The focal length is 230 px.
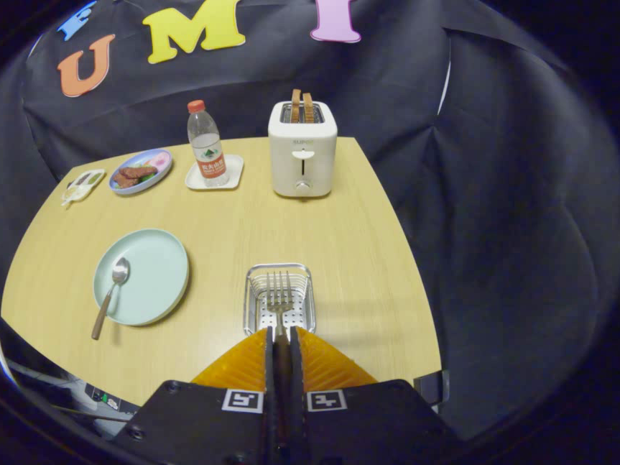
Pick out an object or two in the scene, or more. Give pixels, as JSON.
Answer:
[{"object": "fork", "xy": [279, 297]}, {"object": "wire holder", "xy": [251, 303]}]

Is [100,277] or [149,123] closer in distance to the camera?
[100,277]

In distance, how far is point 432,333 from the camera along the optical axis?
11.09 inches

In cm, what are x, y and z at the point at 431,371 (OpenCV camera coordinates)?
(18.3, 22.8, 23.6)

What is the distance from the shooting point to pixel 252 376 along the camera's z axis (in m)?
0.080

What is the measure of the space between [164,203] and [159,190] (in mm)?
69

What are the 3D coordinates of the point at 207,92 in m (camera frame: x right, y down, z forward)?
(-0.327, -0.540, 0.577)

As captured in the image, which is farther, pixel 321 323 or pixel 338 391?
pixel 321 323

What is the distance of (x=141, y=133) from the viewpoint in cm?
63.1

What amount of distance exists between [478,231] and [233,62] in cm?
98.9

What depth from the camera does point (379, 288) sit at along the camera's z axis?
13.36 inches

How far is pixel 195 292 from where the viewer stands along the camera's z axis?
316 mm

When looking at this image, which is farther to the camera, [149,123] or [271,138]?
[149,123]

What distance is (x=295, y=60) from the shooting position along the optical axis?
53.3 centimetres

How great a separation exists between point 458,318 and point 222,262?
31.70 inches

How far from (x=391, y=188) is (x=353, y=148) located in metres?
0.405

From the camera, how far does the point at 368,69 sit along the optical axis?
1.864 feet

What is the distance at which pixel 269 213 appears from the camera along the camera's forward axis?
44.5 cm
